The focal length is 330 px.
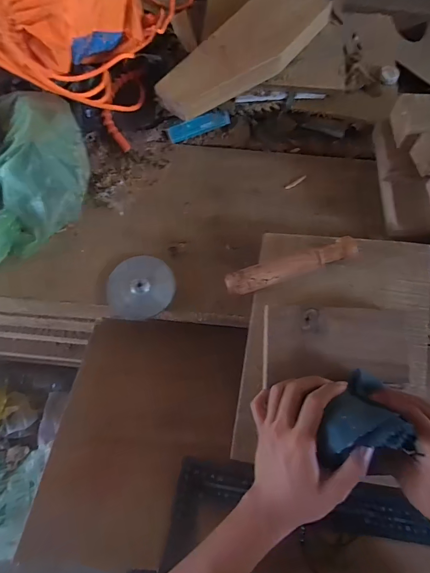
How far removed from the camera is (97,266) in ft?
1.64

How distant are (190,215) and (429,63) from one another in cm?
79.3

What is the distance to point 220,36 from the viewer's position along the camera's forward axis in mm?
511

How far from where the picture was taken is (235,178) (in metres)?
0.55

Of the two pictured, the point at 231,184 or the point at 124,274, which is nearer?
the point at 124,274

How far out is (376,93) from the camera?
559 millimetres

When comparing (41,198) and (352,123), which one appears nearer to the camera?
(41,198)

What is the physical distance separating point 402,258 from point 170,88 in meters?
0.41

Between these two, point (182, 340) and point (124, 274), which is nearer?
point (124, 274)

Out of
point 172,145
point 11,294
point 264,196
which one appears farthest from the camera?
point 172,145

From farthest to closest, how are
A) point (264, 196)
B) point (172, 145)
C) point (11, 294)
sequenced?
point (172, 145) > point (264, 196) > point (11, 294)

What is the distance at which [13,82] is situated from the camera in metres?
0.53

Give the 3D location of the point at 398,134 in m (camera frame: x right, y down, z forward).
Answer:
(0.284, -0.235, 0.484)

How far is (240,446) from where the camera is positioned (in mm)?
427

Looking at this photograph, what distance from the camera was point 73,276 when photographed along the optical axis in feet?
1.61

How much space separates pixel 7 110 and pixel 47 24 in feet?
0.48

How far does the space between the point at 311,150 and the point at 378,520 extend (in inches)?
22.42

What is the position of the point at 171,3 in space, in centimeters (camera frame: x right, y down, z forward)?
(-8.2, -54.2, 61.8)

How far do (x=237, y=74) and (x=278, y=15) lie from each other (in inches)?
6.22

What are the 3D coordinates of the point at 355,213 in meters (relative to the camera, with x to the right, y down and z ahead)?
(0.232, -0.121, 0.525)

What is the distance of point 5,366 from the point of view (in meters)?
0.99

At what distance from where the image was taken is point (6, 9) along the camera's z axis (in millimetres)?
404

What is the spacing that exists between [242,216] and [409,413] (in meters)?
0.34
